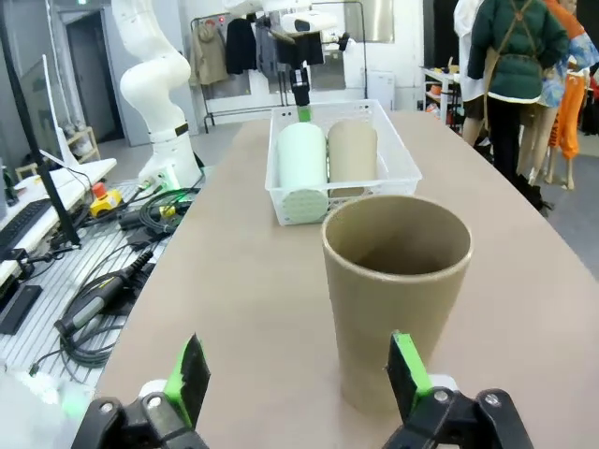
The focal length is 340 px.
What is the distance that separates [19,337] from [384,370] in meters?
0.723

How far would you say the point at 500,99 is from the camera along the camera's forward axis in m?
1.509

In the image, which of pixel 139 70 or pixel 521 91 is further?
pixel 521 91

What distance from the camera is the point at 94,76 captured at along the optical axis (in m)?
3.841

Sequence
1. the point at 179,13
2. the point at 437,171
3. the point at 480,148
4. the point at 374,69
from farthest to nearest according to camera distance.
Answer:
1. the point at 374,69
2. the point at 179,13
3. the point at 480,148
4. the point at 437,171

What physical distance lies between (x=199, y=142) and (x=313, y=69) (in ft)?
5.179

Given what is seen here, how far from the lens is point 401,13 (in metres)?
3.274

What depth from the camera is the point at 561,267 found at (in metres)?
0.355

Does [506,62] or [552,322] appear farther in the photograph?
[506,62]

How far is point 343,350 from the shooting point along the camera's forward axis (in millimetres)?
217

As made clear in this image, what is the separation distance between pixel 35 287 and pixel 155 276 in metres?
0.477

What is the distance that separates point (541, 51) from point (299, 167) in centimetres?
189.0

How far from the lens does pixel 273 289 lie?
0.387m

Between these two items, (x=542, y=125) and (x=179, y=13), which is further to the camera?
(x=179, y=13)

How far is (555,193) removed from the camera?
2136 millimetres

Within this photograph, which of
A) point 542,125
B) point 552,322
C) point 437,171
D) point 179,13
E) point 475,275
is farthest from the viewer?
point 179,13

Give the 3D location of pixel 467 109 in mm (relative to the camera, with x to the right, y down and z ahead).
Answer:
(1185, -899, 2097)

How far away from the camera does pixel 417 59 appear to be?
11.757 feet

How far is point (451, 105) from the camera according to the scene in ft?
8.631

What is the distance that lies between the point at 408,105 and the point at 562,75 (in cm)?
254.6

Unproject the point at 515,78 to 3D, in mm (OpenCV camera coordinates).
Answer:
(1135, -838, 1405)

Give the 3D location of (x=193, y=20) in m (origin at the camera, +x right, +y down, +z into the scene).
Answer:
(-1.254, -2.546, 3.297)

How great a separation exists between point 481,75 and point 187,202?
186.1cm
